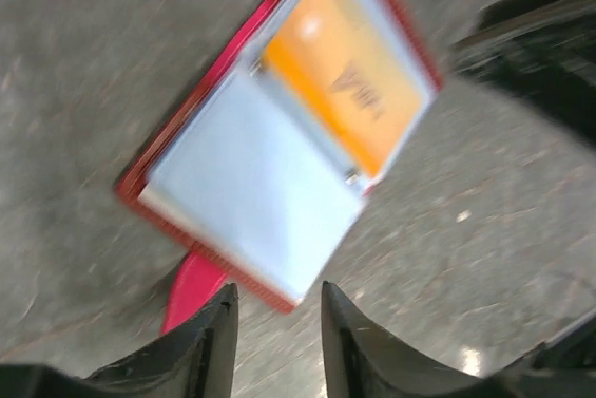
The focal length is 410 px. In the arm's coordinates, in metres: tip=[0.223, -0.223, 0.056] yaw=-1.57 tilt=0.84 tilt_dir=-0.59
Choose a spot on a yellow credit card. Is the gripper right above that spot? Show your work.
Yellow credit card: pixel (327, 51)
Where the gripper would land: (229, 270)
Error right in the image ≈ 0.048 m
Error up in the image ≈ 0.096 m
Image right, in the arm's axes = (cos(yaw), sin(yaw)) = (cos(-1.57), sin(-1.57)) = (0.001, -1.000)
Image up, in the arm's axes = (-sin(yaw), cos(yaw)) = (1.000, 0.001)
Move = error right * image right + error up * image up = 0.048 * (0.001, -1.000) + 0.096 * (1.000, 0.001) = (0.096, -0.048) m
Target = tip + move = (0.223, -0.223) + (0.096, -0.048) = (0.319, -0.271) m
Length of the move = sqrt(0.096^2 + (-0.048)^2) = 0.107 m
Lined up (within 0.02 m)? 0.107 >= 0.02, so no
